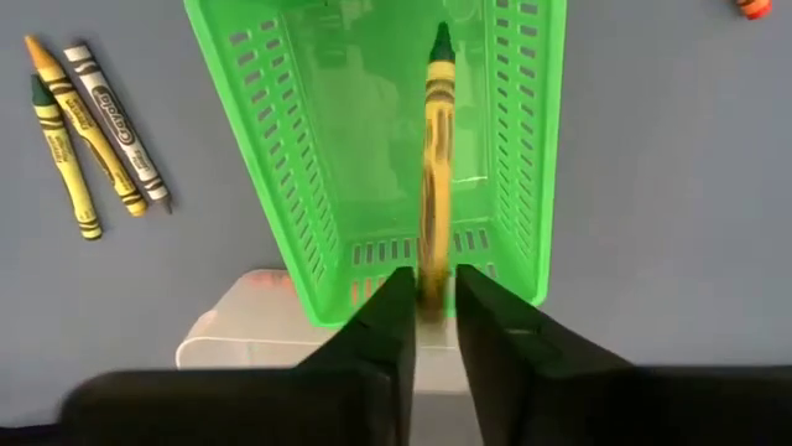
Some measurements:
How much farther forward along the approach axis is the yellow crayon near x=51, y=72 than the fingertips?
Roughly 9.5 centimeters

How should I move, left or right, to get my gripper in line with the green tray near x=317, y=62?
Left

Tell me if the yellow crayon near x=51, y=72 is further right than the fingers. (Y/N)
N

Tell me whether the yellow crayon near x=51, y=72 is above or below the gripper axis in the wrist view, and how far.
Up 5.6 centimeters

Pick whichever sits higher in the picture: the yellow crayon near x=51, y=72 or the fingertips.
The yellow crayon near x=51, y=72

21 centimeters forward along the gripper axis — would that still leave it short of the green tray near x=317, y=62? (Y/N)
N

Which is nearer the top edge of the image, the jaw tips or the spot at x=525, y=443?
The jaw tips

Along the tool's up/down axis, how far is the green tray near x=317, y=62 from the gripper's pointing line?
Up 6.0 centimeters

